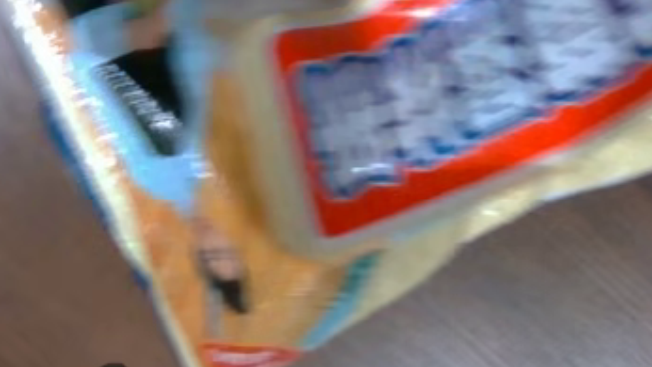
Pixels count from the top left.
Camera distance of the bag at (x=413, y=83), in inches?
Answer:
around 5in
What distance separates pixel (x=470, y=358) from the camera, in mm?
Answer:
around 190mm
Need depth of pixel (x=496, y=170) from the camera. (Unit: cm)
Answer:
around 12cm
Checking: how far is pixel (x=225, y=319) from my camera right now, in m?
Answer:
around 0.15m
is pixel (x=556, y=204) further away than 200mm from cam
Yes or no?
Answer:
no
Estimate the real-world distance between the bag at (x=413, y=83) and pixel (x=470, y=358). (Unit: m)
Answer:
around 0.11m
